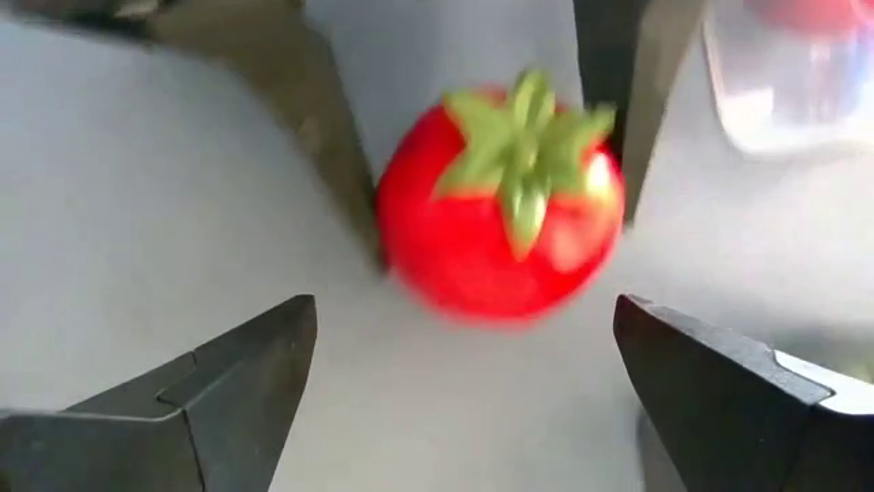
Operator: how much sideways and how much vertical for the gripper to target the red fruit near x=501, y=192
1: 0 centimeters right, 3 centimeters down
2: 0 centimeters right, 3 centimeters up
Robot: 2
